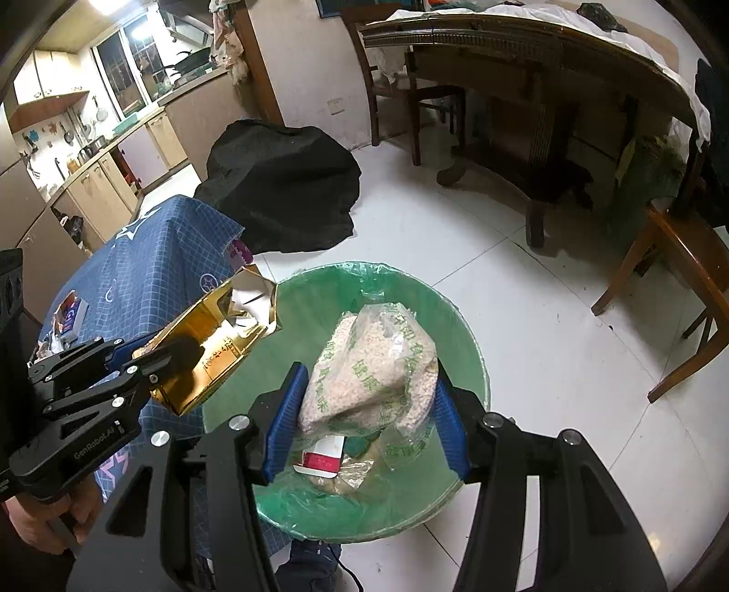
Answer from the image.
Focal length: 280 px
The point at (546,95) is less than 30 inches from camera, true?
Yes.
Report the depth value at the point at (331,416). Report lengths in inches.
Roughly 3 inches.
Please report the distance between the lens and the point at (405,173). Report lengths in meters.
Roughly 1.26 meters.
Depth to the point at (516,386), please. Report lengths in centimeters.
Roughly 60 centimeters.
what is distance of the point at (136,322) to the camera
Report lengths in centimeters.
Roughly 25 centimeters.
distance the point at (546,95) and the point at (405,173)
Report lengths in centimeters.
Roughly 90 centimeters.
